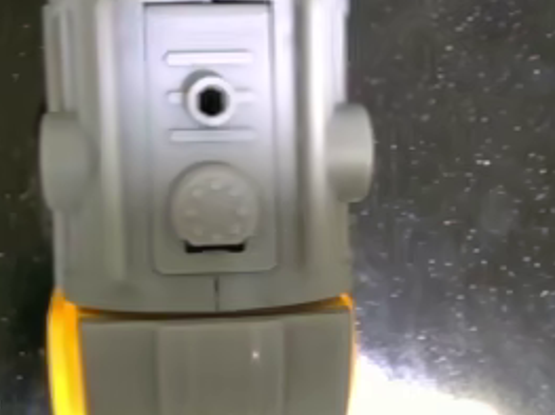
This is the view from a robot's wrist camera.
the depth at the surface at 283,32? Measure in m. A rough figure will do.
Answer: Approximately 0.09 m.
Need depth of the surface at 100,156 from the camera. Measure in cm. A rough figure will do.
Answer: Close to 9 cm.
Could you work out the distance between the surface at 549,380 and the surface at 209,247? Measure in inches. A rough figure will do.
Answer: About 5 in, straight-line.
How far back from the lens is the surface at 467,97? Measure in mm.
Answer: Depth: 174 mm.
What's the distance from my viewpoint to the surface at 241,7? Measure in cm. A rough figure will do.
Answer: Estimated at 9 cm.
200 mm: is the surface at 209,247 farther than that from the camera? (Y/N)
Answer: N
